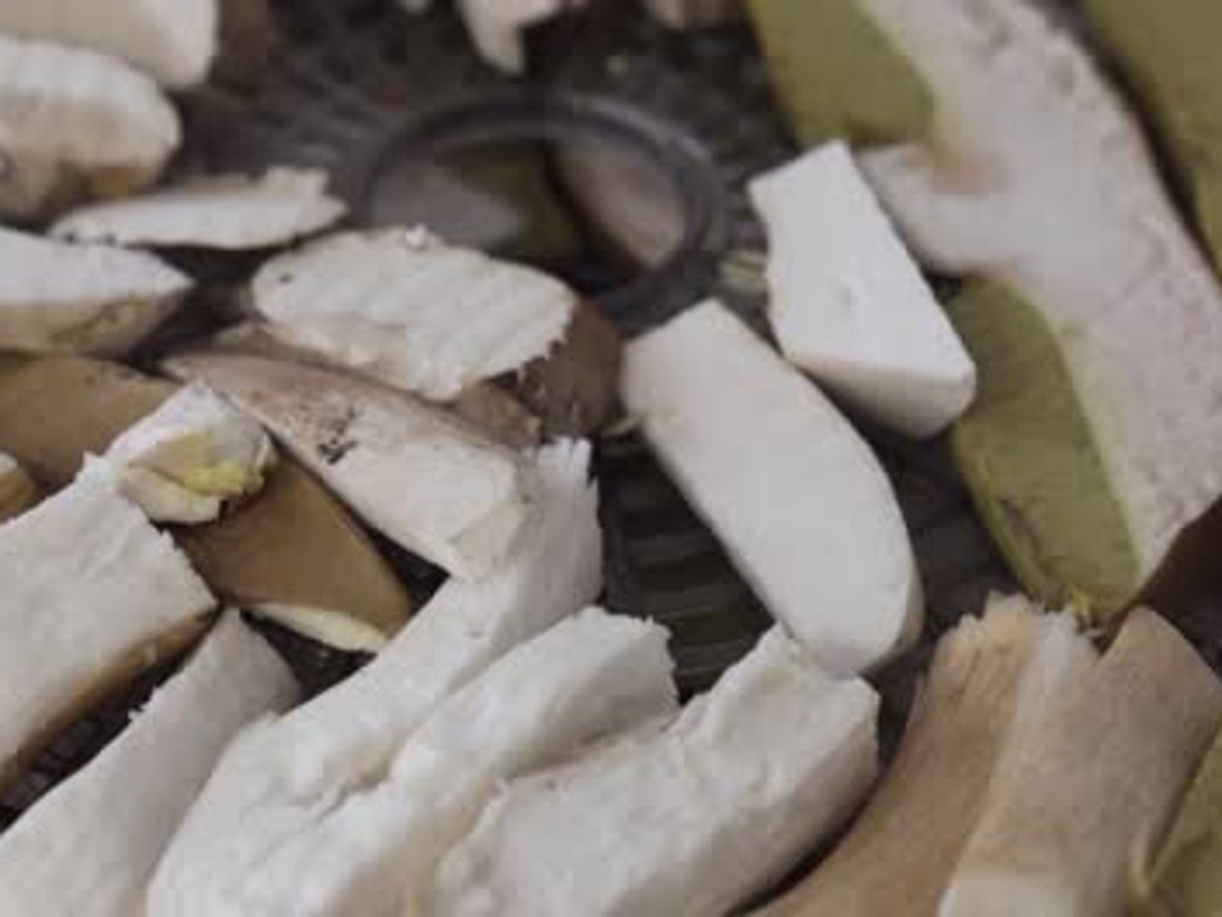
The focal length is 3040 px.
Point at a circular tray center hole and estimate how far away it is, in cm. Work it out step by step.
Location: (536, 189)
Edges: (376, 158), (692, 217)
Span in pixels = sqrt((692 - 376)^2 + (217 - 158)^2) = 321 px
Real span: about 4.7 cm
Distance from the camera = focal length * real span / span in pixels = 3040 * 4.7 / 321 = 44.5 cm
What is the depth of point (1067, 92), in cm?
42.9
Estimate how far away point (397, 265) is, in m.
0.41
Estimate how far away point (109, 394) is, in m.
0.39
